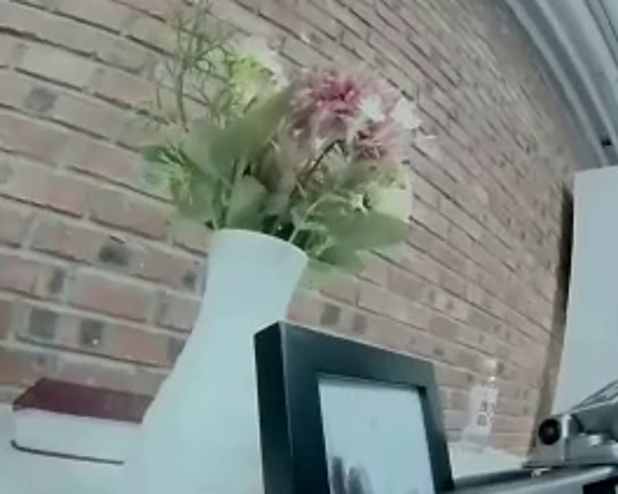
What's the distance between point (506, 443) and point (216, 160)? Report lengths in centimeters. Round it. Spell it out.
one hundred thirty-five centimetres
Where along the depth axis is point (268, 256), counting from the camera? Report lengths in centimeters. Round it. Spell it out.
eighteen centimetres
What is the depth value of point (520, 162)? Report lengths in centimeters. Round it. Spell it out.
one hundred twenty-two centimetres
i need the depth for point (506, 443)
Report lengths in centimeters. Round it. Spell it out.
one hundred three centimetres
